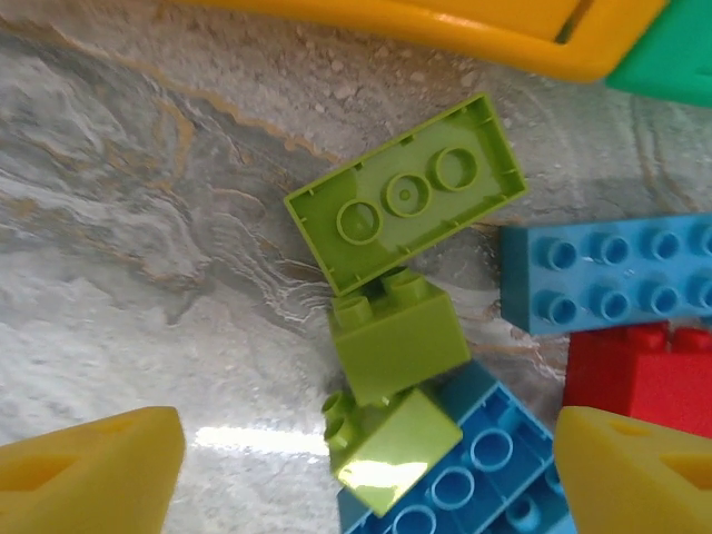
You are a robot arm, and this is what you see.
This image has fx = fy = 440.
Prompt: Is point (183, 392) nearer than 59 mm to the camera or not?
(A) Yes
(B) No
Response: B

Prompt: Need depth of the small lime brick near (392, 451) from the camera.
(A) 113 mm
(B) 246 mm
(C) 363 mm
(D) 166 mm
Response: A

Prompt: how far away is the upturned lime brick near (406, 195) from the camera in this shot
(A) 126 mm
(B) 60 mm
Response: A

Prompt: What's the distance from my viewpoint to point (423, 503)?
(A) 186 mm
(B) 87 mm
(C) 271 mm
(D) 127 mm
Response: D

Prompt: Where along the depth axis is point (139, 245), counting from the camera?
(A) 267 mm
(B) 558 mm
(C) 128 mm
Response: C

